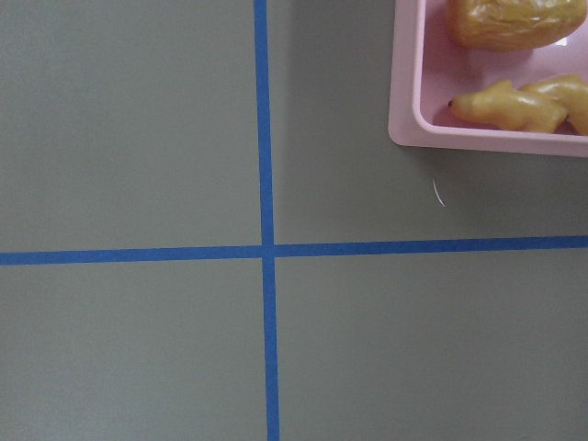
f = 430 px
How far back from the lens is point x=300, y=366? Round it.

Its depth is about 14 inches.

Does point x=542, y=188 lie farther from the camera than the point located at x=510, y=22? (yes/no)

Yes

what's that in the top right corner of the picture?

it's a pink tray with a couple of shiny tan-brown items in it.

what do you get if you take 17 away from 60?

60 minus 17 is 43.

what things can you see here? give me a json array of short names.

["grey surface", "blue lines", "pink tray", "shiny tan-brown lump", "knobbly tan object"]

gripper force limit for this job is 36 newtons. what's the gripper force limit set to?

36 newtons

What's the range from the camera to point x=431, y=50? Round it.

Approximately 13 inches.

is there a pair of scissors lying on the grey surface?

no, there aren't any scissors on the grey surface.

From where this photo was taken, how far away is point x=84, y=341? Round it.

That's 14 inches.

